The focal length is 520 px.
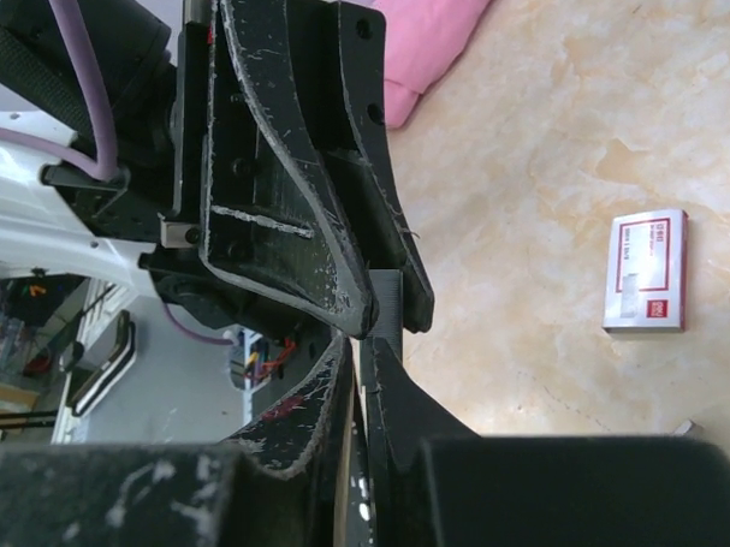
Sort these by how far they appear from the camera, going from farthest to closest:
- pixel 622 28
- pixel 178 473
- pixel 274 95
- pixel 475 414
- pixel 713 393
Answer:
pixel 622 28, pixel 475 414, pixel 713 393, pixel 274 95, pixel 178 473

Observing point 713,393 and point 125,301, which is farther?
point 125,301

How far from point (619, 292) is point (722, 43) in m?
0.178

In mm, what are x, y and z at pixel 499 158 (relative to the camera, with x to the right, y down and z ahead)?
(106, -91, 409)

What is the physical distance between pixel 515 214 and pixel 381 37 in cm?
21.1

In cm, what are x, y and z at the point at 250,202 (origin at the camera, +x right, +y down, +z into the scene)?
(-4.0, -2.5, 18.2)

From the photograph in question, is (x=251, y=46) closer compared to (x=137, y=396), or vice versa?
(x=251, y=46)

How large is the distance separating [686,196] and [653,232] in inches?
1.34

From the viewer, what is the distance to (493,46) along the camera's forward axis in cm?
47.4

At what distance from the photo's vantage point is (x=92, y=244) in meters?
0.372

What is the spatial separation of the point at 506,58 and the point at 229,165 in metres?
0.361

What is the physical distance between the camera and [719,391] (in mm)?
242

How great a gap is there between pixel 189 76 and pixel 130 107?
8.0cm

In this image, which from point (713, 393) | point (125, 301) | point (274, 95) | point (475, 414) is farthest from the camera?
point (125, 301)

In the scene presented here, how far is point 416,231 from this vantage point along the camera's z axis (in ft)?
1.441

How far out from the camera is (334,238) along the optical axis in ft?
0.478

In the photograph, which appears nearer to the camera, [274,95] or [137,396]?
[274,95]

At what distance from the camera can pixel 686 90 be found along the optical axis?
321 mm

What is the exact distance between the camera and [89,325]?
916mm

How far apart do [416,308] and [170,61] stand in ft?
0.583

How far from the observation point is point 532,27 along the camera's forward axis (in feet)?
1.473

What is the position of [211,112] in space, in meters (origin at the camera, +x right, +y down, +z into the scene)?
(-0.051, -0.053, 0.173)

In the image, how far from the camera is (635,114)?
0.338 metres
